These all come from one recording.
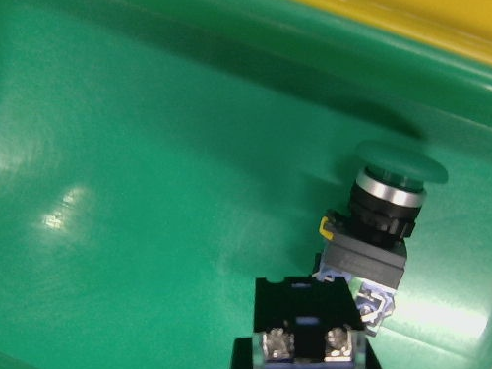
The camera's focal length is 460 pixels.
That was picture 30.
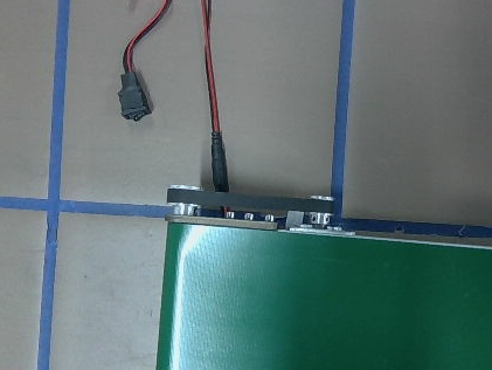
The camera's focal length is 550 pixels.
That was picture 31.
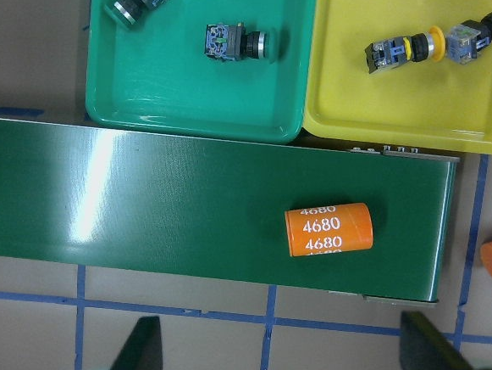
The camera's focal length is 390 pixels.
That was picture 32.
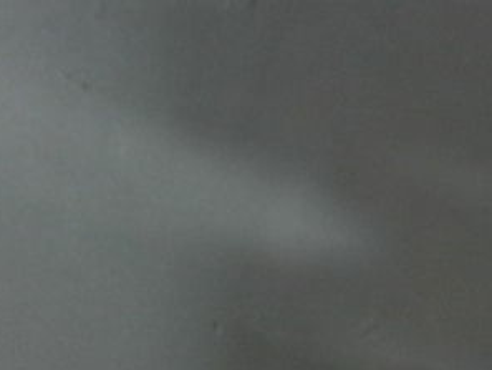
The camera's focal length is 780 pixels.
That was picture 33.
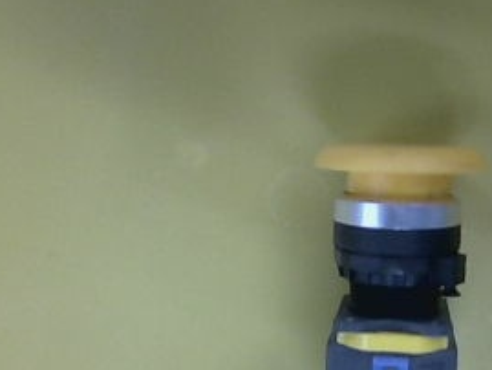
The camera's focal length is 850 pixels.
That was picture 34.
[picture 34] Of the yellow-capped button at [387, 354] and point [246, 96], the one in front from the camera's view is the yellow-capped button at [387, 354].
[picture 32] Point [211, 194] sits 16.5 inches from the camera.
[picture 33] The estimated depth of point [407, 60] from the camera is 6.2 inches.
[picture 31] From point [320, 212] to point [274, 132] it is 3.5 inches.
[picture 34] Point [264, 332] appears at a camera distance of 8.9 inches.
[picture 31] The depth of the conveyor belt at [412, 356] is 14.4 inches.
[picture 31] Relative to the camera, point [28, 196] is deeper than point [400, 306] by 4.6 inches.
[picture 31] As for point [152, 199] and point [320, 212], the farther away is point [152, 199].
